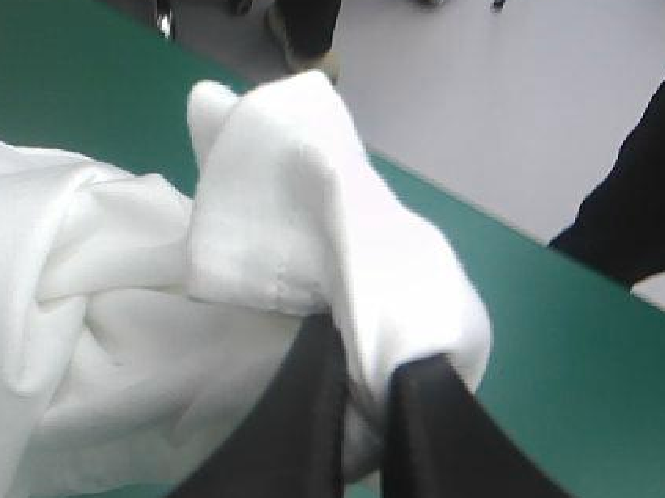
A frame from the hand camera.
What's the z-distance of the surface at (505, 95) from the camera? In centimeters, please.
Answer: 193.2 cm, roughly.
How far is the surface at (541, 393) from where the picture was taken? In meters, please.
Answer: Looks like 0.636 m.
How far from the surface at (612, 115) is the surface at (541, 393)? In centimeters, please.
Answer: Looks like 151.7 cm.
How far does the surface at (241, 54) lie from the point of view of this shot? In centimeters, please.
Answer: It's about 181.7 cm away.
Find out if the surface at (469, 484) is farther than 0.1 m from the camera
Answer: no
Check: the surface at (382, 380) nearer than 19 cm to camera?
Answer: yes
